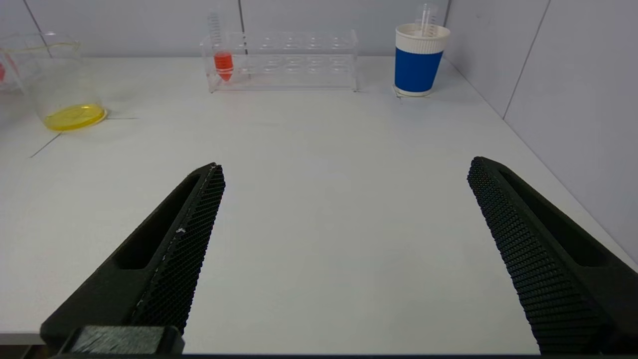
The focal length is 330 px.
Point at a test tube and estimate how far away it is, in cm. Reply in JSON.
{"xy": [426, 29], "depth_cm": 48.9}
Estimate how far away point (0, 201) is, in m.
0.319
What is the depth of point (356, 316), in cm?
22.6
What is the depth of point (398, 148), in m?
0.391
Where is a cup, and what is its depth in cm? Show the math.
Position in the image: (419, 49)
Opposite edges: (421, 95), (422, 36)
Size in pixels = sqrt((422 - 421)**2 + (95 - 36)**2) = 59 px
True size ~ 8.8 cm
Distance from the camera = focal length * true size / size in pixels = 330 * 8.8 / 59 = 49.2 cm
